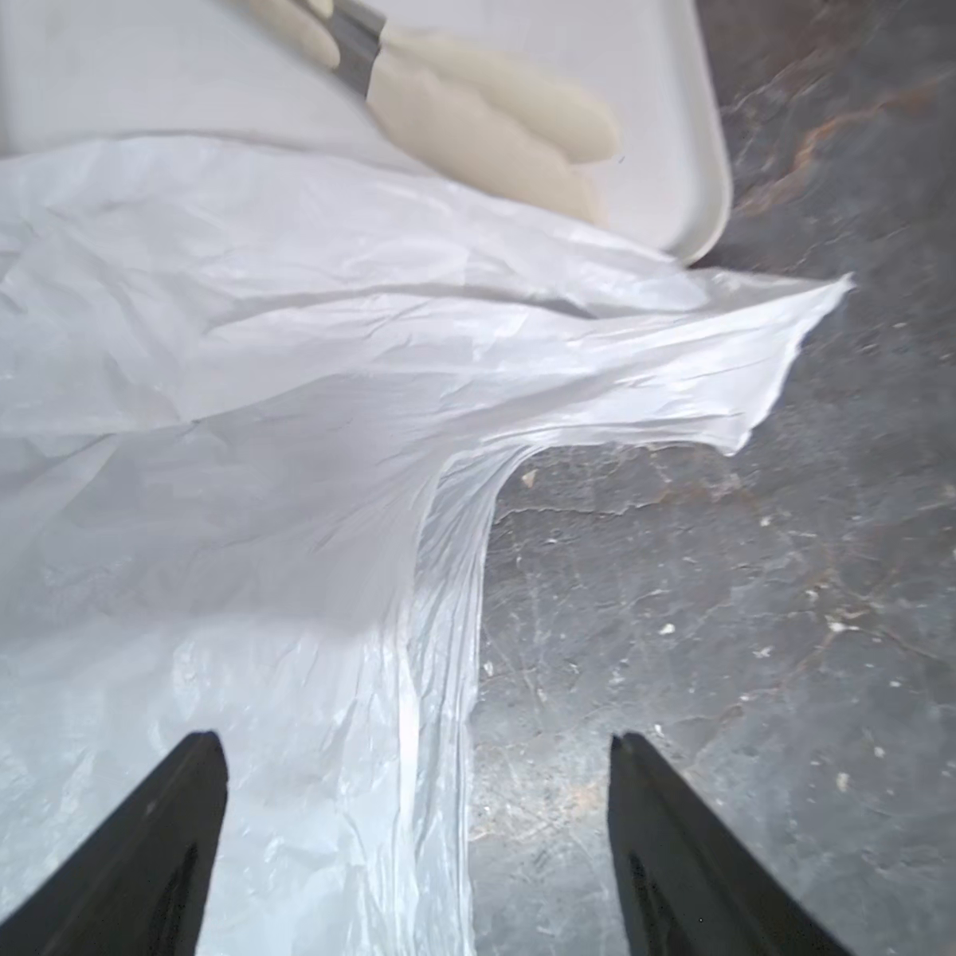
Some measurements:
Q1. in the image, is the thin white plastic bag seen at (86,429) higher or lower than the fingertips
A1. higher

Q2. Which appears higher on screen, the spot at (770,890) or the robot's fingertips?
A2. the robot's fingertips

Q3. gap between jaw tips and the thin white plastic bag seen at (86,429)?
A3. 138 mm

